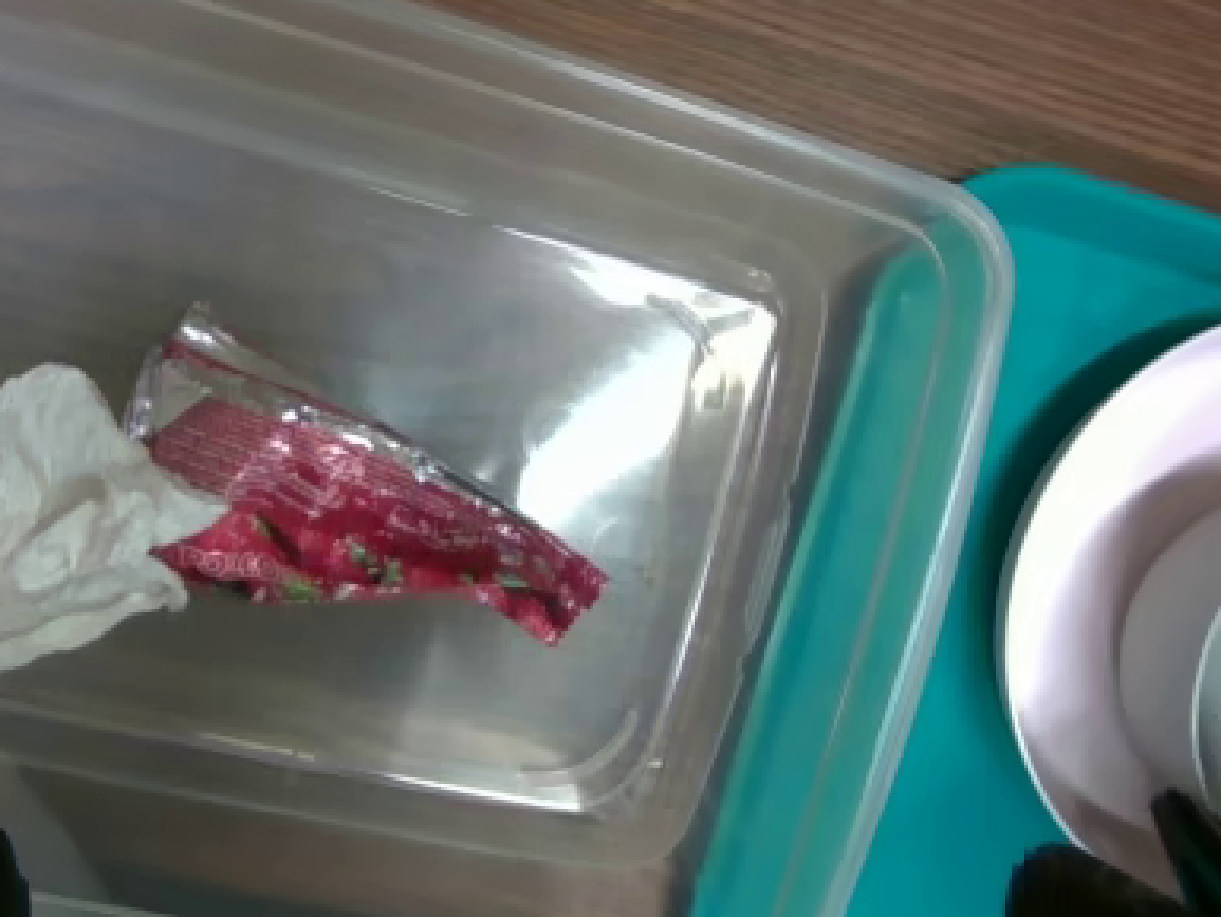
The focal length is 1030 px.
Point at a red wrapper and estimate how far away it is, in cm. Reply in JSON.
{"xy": [359, 521], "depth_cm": 25.9}
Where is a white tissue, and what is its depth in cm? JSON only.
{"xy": [20, 506], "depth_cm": 23.9}
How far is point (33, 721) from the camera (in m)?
0.29
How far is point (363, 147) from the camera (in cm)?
27.8
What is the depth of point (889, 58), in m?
0.30
